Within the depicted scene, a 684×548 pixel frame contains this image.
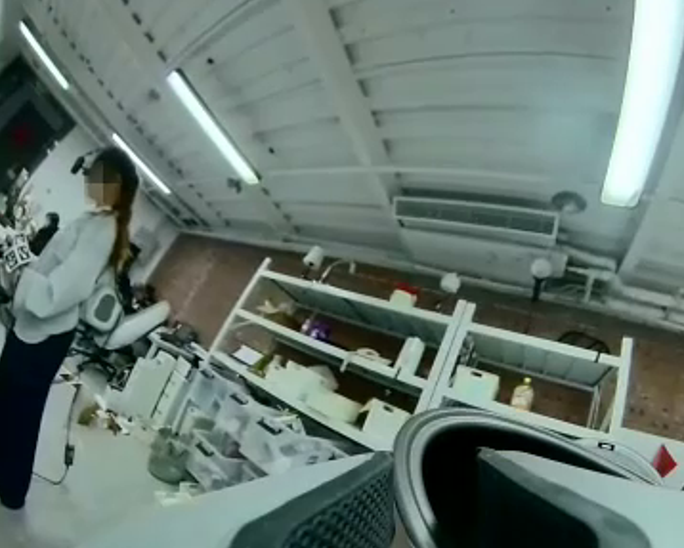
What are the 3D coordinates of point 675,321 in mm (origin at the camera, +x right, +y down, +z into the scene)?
(2278, 270, 1139)

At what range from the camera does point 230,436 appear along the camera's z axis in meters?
1.846

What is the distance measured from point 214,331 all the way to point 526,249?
3.566m

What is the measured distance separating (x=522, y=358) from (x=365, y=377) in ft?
4.131

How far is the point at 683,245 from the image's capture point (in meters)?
1.102

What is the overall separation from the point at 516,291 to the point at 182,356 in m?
3.302

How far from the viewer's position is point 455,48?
1278 mm

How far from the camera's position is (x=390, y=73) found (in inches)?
63.79

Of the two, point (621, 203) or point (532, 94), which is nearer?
point (621, 203)

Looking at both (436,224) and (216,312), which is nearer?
(436,224)

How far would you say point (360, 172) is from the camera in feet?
8.311

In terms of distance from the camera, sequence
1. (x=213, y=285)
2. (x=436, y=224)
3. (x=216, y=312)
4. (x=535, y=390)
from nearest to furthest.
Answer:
(x=535, y=390) → (x=436, y=224) → (x=216, y=312) → (x=213, y=285)

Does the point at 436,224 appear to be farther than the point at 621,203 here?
Yes

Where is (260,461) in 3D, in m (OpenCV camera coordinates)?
(-0.515, 1.033, 1.488)

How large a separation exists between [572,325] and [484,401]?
1.167 meters

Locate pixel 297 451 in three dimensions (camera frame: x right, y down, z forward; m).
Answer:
(-0.307, 1.006, 1.531)

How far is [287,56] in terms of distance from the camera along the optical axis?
1880 millimetres

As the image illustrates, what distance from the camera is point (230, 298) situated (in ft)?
12.705

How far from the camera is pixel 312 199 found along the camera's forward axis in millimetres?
3308

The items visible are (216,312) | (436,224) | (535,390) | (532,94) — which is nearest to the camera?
(532,94)

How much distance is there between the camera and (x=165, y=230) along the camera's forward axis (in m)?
5.207

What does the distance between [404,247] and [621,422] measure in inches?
99.87

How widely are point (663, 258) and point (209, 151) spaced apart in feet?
15.301
